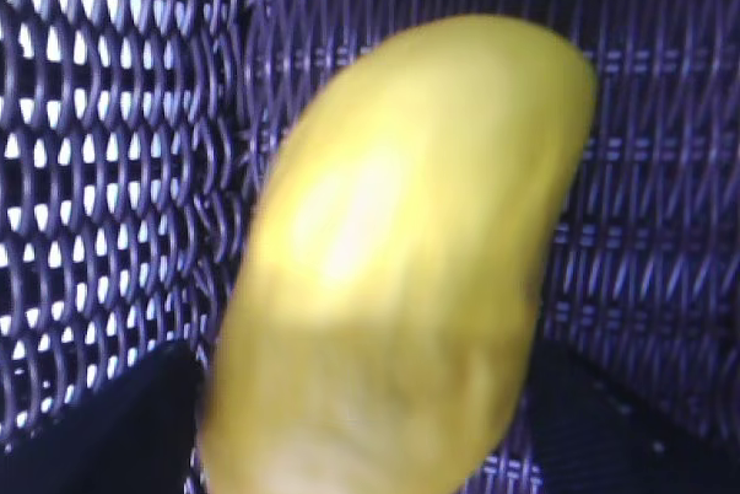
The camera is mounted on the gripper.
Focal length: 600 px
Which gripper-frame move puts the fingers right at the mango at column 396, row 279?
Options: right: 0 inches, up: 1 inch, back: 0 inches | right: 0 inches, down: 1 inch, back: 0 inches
right: 0 inches, up: 1 inch, back: 0 inches
